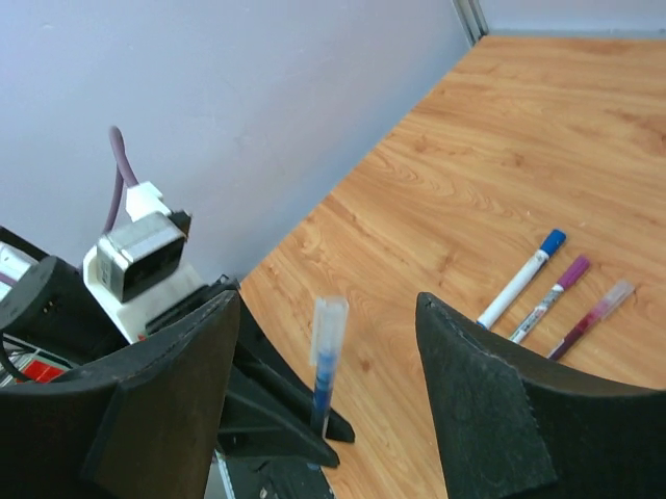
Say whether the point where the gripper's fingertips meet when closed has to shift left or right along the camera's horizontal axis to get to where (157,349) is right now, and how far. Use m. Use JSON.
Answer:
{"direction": "left", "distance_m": 0.033}

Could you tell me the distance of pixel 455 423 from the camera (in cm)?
10.3

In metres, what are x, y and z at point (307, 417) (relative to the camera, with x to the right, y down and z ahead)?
(-0.013, 0.101, 0.238)

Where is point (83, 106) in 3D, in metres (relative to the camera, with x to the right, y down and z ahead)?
(-0.368, -0.210, 0.600)

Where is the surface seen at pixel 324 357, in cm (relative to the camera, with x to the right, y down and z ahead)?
(-0.3, 5.2, 18.9)

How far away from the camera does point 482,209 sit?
550 millimetres

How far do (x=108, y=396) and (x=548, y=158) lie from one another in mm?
591

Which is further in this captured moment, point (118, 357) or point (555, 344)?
point (555, 344)

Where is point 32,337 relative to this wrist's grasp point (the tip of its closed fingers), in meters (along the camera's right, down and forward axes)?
(-0.180, 0.037, 0.102)

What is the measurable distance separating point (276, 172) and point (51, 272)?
0.56 metres

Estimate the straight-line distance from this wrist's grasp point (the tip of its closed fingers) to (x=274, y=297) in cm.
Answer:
56.1

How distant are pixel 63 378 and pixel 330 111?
763mm

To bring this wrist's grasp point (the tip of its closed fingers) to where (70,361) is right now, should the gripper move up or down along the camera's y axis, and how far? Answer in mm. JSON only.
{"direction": "down", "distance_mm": 59}

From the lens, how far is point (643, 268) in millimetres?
392

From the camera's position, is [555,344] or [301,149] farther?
[301,149]

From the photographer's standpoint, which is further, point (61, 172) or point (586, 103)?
point (61, 172)

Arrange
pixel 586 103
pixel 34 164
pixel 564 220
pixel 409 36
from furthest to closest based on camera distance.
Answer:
pixel 409 36, pixel 34 164, pixel 586 103, pixel 564 220

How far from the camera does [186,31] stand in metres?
0.62

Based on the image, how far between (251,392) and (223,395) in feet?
0.36

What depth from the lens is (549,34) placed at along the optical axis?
0.69 meters

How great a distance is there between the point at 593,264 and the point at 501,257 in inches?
3.85

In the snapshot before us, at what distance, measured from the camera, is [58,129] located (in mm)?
597

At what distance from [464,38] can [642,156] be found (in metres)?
0.51

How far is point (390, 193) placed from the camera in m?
0.68

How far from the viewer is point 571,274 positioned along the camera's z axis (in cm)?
42.0

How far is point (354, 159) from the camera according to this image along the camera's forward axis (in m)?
0.85

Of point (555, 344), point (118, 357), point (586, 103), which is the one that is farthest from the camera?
point (586, 103)
